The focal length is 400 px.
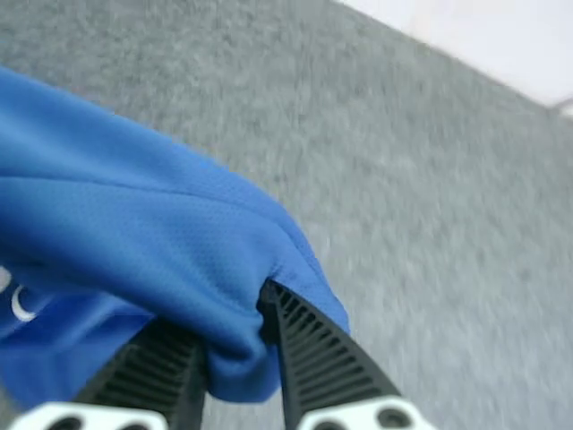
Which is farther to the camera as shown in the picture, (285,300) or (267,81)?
(267,81)

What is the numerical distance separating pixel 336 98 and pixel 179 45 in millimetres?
140

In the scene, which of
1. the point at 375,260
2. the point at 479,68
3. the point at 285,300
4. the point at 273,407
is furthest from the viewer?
the point at 479,68

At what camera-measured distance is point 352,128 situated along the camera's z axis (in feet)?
1.200

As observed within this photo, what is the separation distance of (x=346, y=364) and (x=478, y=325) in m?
0.321

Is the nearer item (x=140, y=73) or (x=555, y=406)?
(x=140, y=73)

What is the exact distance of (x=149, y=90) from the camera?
0.997 ft

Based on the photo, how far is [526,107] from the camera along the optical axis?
1.525 feet

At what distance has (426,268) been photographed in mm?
360

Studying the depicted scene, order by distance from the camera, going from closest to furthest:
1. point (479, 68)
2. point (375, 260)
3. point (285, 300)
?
point (285, 300), point (375, 260), point (479, 68)

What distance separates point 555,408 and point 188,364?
0.417 m

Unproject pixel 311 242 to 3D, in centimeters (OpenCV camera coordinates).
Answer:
(1.5, 2.2, 32.4)

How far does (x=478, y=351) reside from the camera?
1.175 feet

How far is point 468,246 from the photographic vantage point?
383 millimetres

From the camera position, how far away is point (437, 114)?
410mm

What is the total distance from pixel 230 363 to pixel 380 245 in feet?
0.843

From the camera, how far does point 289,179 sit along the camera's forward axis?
12.98 inches

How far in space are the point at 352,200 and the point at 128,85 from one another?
197mm

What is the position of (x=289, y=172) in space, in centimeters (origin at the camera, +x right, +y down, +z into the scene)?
(-0.3, -3.5, 33.1)

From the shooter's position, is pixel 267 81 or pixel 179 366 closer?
pixel 179 366

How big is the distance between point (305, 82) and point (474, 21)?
197 millimetres

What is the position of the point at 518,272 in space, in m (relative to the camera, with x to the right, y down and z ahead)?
(0.222, 0.057, 0.399)

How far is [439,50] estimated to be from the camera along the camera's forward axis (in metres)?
0.433
